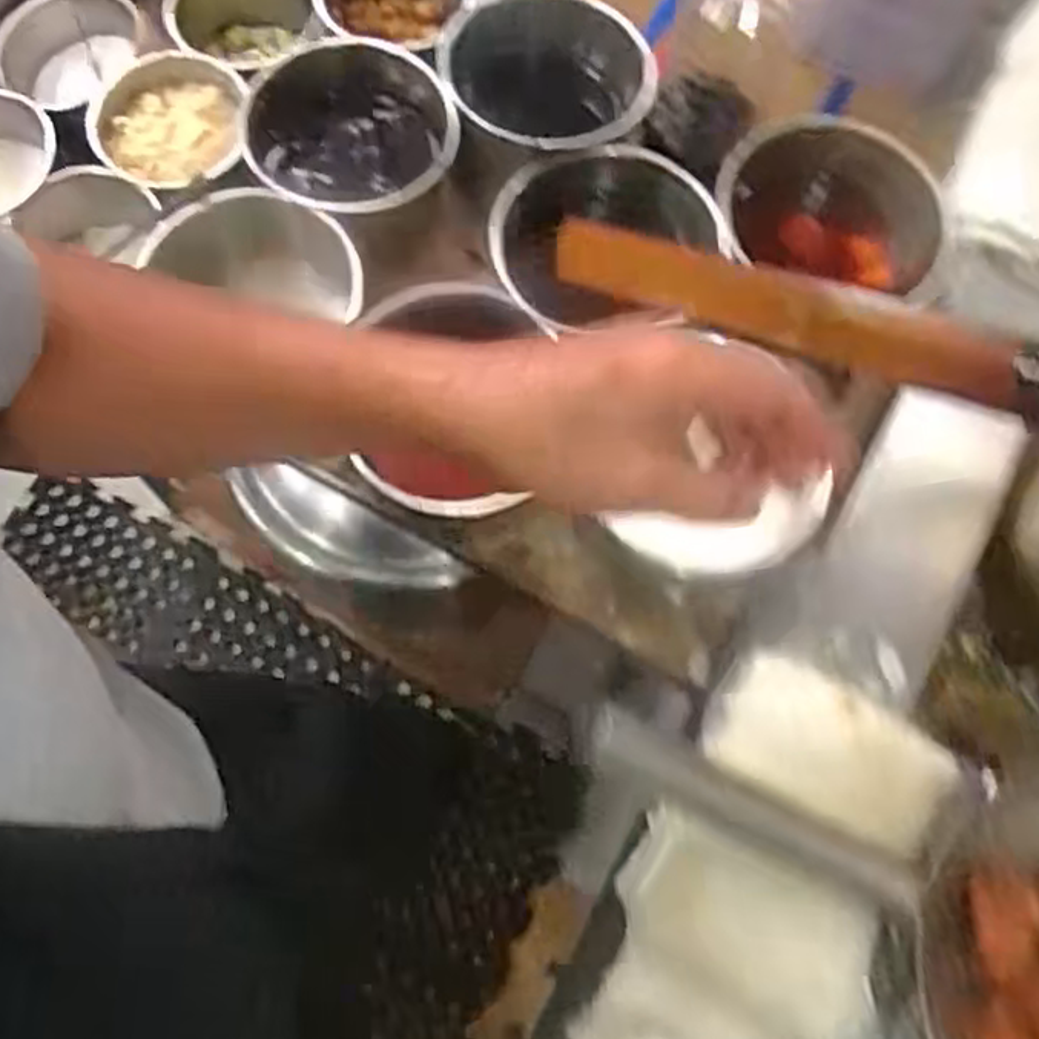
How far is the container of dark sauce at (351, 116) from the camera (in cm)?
77.1
